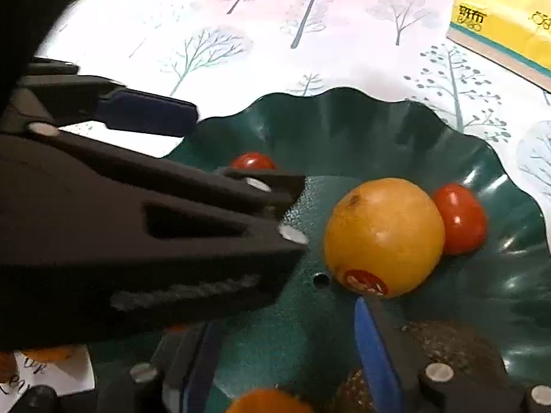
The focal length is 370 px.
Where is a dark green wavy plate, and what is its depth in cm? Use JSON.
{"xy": [342, 138], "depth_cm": 22.0}
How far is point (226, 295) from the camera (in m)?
0.073
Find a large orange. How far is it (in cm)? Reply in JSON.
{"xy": [386, 228], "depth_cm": 14.2}
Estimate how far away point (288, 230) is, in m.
0.084
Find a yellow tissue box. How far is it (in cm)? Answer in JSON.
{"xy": [513, 24], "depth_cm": 23.0}
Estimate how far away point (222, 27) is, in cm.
33.3
